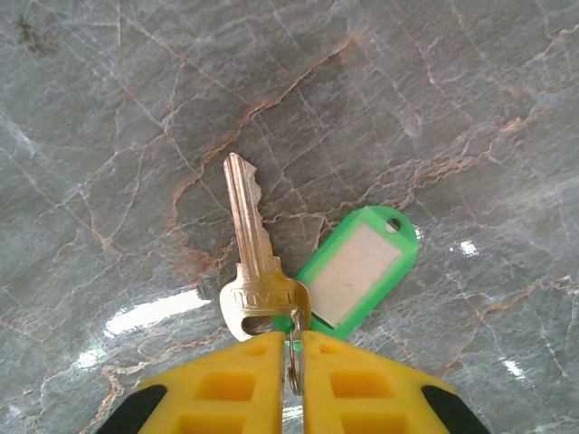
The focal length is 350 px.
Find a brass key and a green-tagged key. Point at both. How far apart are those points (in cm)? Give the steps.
Brass key: pixel (262, 291), depth: about 9.3 cm
Green-tagged key: pixel (368, 252), depth: about 9.2 cm
Offset in the image plane: about 2.9 cm
Depth offset = 9.3 - 9.2 = 0.1 cm
Distance = sqrt(offset in the image plane^2 + depth offset^2) = sqrt(2.9^2 + 0.1^2) = 2.9 cm
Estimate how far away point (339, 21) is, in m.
0.077
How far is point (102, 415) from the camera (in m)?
0.110
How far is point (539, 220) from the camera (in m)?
0.094
